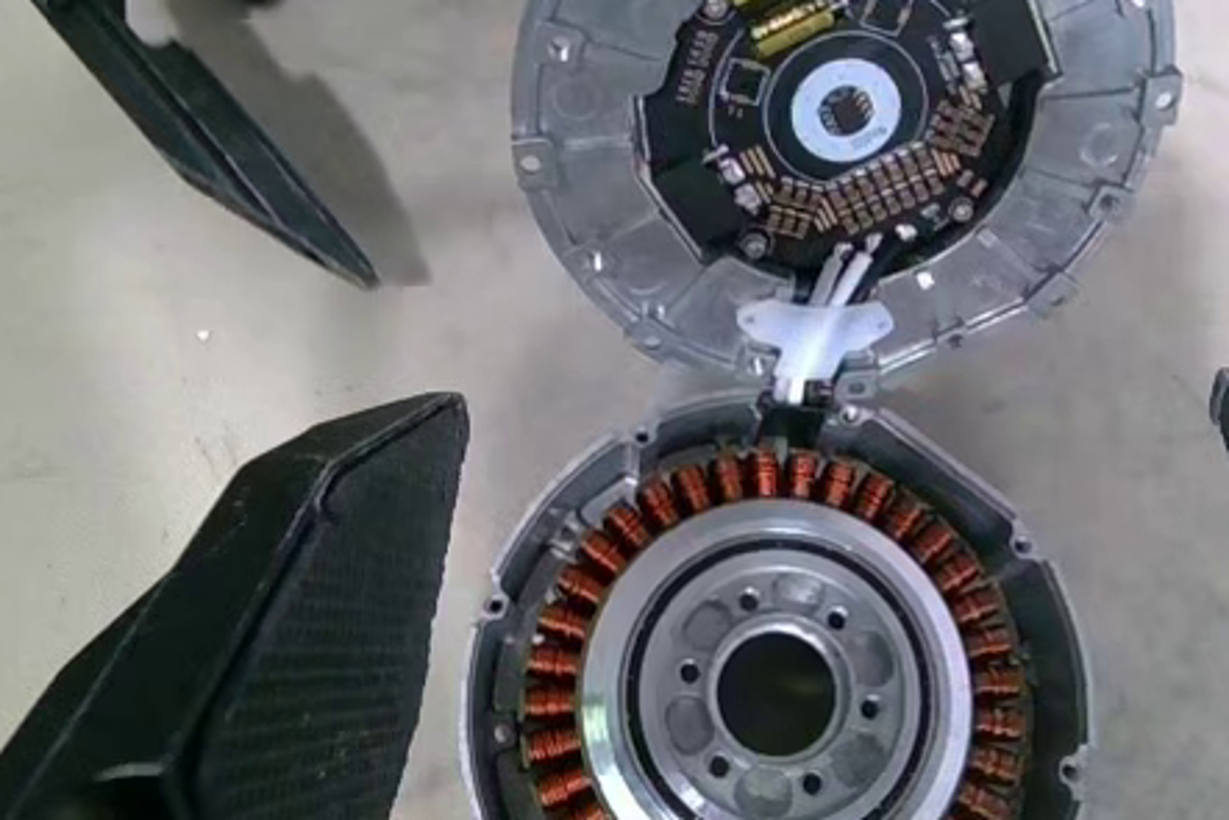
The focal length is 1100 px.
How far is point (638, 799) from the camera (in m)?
0.149
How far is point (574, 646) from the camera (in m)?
0.156
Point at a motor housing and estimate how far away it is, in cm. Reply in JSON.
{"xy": [782, 712], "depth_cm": 15.4}
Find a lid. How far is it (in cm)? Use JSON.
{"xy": [846, 82], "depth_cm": 14.8}
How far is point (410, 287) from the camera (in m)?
0.215
